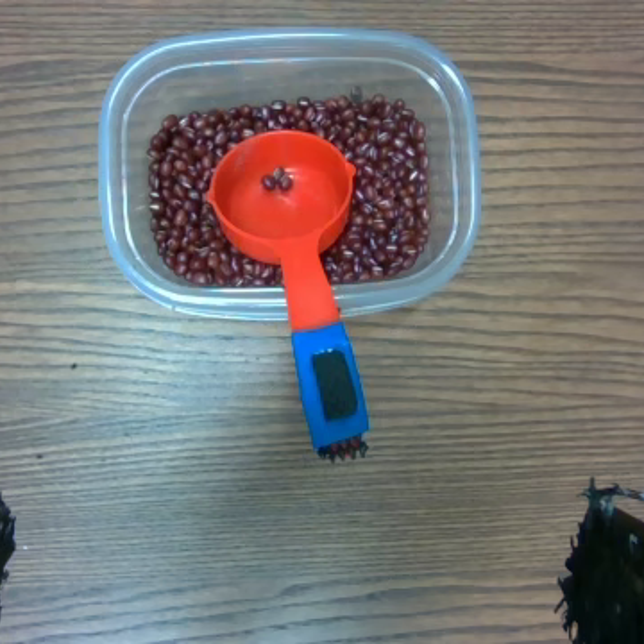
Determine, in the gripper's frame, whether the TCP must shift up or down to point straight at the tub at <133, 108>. up
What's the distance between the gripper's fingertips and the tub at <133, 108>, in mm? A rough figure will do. 208
